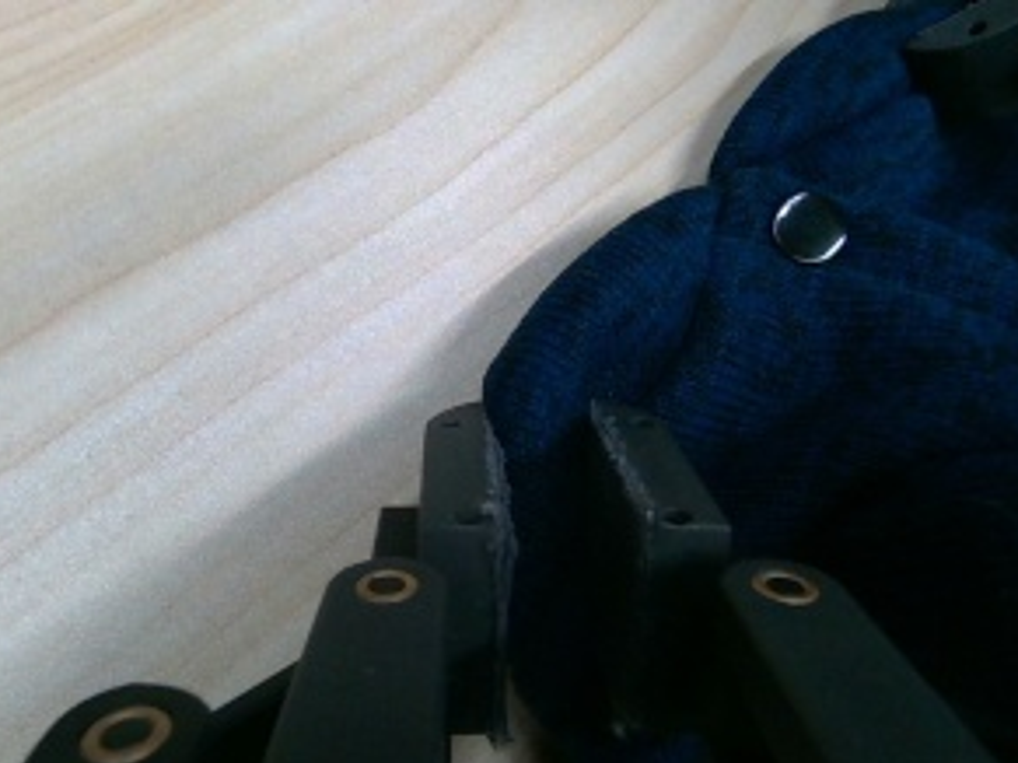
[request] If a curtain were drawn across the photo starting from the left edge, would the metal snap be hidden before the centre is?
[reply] no
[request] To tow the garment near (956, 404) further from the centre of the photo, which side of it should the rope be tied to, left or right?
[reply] right
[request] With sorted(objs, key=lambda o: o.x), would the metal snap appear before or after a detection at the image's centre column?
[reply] after
